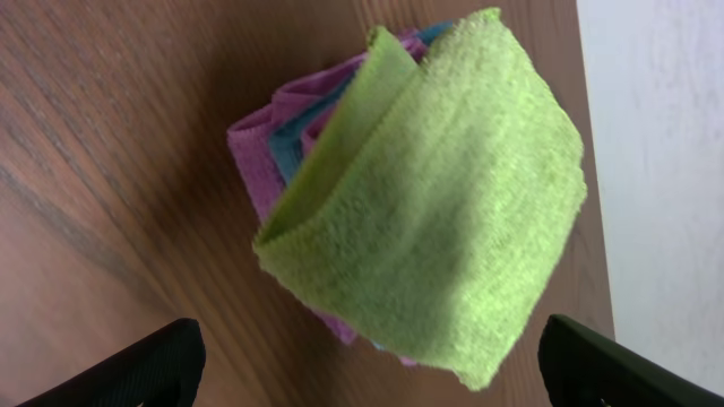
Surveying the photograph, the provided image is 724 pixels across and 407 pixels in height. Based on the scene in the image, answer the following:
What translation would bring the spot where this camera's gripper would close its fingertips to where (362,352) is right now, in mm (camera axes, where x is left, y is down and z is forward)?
(1, 76, 176)

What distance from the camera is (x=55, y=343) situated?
0.499ft

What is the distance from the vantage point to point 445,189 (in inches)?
5.57

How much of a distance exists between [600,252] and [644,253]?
0.245 ft

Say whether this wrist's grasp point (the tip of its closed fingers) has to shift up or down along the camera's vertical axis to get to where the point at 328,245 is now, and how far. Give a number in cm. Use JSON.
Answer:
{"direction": "up", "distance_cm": 2.0}

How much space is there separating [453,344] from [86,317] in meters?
0.162

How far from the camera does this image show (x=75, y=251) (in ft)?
0.501

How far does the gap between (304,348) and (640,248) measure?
0.625 metres

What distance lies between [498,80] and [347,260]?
0.099m

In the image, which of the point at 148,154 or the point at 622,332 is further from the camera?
the point at 622,332

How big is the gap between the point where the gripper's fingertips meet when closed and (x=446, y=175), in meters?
0.071

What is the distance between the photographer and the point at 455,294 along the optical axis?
156 millimetres

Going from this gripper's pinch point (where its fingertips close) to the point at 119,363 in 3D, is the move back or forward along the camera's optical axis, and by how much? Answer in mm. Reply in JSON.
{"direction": "back", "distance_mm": 24}

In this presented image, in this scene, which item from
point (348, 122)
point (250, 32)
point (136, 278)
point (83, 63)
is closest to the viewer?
point (348, 122)

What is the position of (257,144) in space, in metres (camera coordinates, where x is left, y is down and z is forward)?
(0.051, -0.029, 0.174)

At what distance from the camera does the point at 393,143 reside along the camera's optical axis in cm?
12.6

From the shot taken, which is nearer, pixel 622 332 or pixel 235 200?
pixel 235 200

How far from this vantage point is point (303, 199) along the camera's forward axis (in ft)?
0.400

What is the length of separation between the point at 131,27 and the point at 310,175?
0.365ft

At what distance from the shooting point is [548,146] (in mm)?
177

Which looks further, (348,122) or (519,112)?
(519,112)

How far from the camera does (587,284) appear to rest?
0.591 metres

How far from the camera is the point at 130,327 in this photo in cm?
16.9

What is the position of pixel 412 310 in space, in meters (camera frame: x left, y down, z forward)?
(-0.019, 0.041, 0.144)

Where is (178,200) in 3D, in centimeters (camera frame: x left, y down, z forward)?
(9.0, -0.2, 17.6)

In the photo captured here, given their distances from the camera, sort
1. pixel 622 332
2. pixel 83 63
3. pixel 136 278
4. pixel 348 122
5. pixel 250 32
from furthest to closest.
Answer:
pixel 622 332, pixel 250 32, pixel 136 278, pixel 83 63, pixel 348 122

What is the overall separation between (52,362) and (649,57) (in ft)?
2.034
